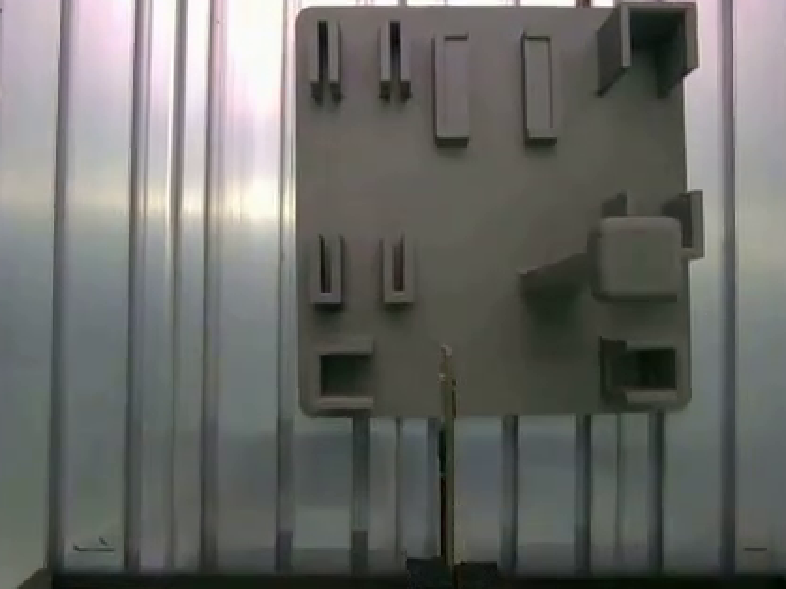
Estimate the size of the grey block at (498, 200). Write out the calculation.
True span ≈ 21.6 cm
Edge pixels: (496, 8), (501, 413)
Span in the image = √((501 − 496)² + (413 − 8)²) = 405 px
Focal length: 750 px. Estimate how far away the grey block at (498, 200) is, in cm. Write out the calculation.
Distance from the camera = focal length × true span / span in the image = 750 × 21.6 / 405 = 40.0 cm
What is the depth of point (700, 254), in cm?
35.6
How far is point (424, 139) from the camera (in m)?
0.393
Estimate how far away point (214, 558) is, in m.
0.388
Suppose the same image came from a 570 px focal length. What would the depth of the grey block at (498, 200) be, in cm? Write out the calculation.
Distance from the camera = focal length × true span / span in the image = 570 × 21.6 / 405 = 30.4 cm
